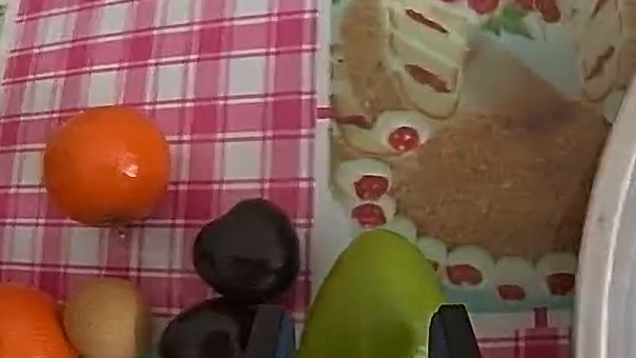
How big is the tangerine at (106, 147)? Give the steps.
Real size ≈ 3.1 cm
Edge pixels: (106, 106), (106, 223)
Size in the image = 223 - 106 = 117 px
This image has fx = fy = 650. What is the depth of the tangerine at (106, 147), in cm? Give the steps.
Distance from the camera = focal length * real size / size in the image = 650 * 3.1 / 117 = 17.2 cm
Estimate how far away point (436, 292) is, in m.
0.143
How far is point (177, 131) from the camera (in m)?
0.193
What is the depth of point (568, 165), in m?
0.169
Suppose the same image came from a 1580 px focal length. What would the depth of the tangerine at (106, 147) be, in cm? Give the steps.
Distance from the camera = focal length * real size / size in the image = 1580 * 3.1 / 117 = 41.9 cm
